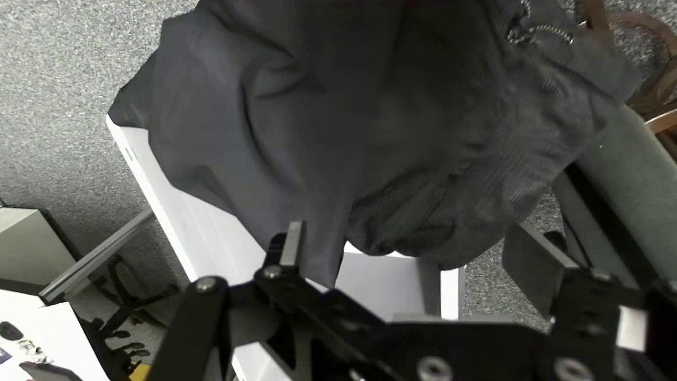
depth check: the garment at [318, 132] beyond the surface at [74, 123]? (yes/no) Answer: No
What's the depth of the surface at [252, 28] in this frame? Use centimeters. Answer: About 34 centimeters
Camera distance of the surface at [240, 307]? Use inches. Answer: About 4 inches
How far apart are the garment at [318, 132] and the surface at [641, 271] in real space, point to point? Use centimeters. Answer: About 31 centimeters
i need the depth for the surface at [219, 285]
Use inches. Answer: About 4 inches
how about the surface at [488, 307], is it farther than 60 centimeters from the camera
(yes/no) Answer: Yes
